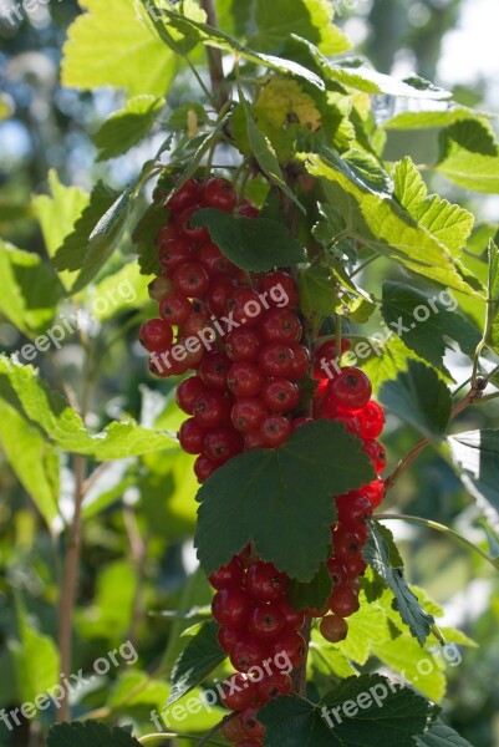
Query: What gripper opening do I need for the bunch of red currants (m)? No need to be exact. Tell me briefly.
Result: My estimate is 0.05 m.
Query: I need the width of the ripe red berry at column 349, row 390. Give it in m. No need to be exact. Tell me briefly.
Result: Somewhere near 0.01 m.
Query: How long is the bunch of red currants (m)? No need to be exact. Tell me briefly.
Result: 0.14 m or so.
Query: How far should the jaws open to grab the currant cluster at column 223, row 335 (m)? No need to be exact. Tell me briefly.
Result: It's about 0.04 m across.
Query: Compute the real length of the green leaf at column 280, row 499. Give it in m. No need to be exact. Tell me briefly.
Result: I make the green leaf at column 280, row 499 about 0.05 m.
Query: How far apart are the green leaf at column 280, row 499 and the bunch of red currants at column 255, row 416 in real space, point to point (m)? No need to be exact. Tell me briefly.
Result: About 0.02 m apart.
